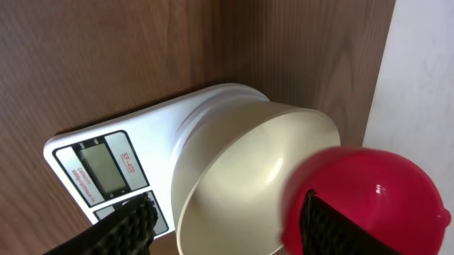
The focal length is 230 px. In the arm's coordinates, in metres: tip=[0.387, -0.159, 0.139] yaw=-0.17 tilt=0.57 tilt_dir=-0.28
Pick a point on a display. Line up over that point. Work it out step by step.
Display: pixel (95, 154)
Where the gripper would land: (139, 96)
Error right in the picture ≈ -0.046 m
Error up in the picture ≈ -0.036 m
Picture right, in the arm's axes = (cos(yaw), sin(yaw)) = (cos(-0.17), sin(-0.17)) = (0.986, -0.169)
Picture up, in the arm's axes = (-sin(yaw), cos(yaw)) = (0.169, 0.986)
Move = error right · picture right + error up · picture up = -0.046 · (0.986, -0.169) + (-0.036) · (0.169, 0.986) = (-0.051, -0.028) m
Goal = tip + move = (0.387, -0.159) + (-0.051, -0.028) = (0.336, -0.187) m
Length of the move = √((-0.051)² + (-0.028)²) = 0.058 m
Already lined up (within 0.02 m)? 0.058 ≥ 0.02, so no
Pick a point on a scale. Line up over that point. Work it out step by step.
Scale: pixel (112, 159)
Where the gripper would land: (139, 96)
Error right in the picture ≈ -0.034 m
Error up in the picture ≈ -0.043 m
Picture right, in the arm's axes = (cos(yaw), sin(yaw)) = (cos(-0.17), sin(-0.17)) = (0.986, -0.169)
Picture up, in the arm's axes = (-sin(yaw), cos(yaw)) = (0.169, 0.986)
Move = error right · picture right + error up · picture up = -0.034 · (0.986, -0.169) + (-0.043) · (0.169, 0.986) = (-0.041, -0.037) m
Goal = tip + move = (0.387, -0.159) + (-0.041, -0.037) = (0.346, -0.196) m
Length of the move = √((-0.041)² + (-0.037)²) = 0.055 m
Already lined up (within 0.02 m)? 0.055 ≥ 0.02, so no
